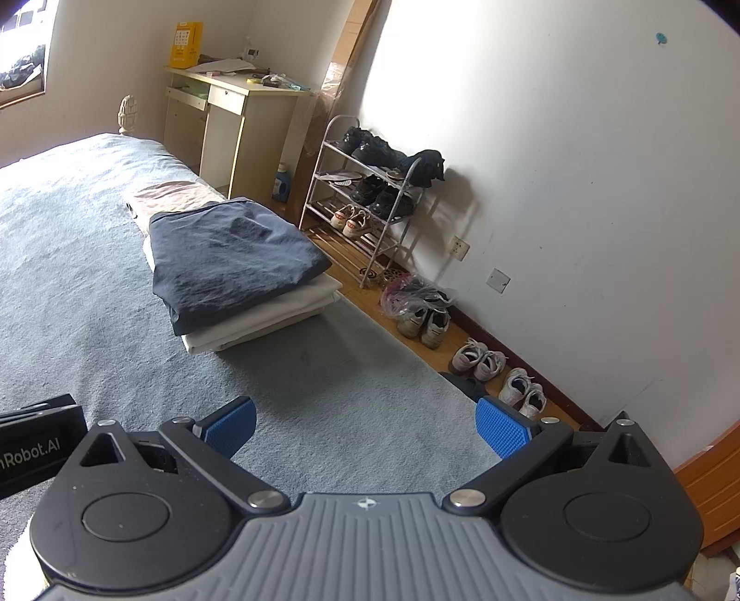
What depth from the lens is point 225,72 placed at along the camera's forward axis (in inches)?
46.42

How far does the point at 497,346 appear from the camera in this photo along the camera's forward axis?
1474mm

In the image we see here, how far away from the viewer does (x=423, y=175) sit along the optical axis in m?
1.150

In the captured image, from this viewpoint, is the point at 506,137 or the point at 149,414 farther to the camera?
the point at 506,137

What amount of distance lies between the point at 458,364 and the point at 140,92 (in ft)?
6.572

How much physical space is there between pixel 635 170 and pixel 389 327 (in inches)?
44.90

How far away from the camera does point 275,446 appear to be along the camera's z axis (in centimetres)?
40.5

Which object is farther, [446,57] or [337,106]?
[337,106]

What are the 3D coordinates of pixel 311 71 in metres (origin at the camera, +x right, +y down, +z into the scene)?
(-0.257, -1.154, 1.295)

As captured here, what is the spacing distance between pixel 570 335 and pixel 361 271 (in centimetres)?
94.4

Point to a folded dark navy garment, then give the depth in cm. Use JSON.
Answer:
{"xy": [231, 259], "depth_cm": 48.1}

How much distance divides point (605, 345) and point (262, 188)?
1.691 m

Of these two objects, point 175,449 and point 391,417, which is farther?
point 391,417

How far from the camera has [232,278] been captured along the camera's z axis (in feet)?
1.480

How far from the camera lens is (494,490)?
0.061 meters

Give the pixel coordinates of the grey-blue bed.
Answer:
(60, 287)

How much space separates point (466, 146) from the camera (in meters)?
1.180

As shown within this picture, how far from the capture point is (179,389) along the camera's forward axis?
15.89 inches

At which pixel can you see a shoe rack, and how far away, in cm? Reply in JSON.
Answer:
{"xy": [370, 194], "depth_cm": 128.4}

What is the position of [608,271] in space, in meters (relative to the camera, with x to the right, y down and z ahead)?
(0.908, -0.189, 1.076)
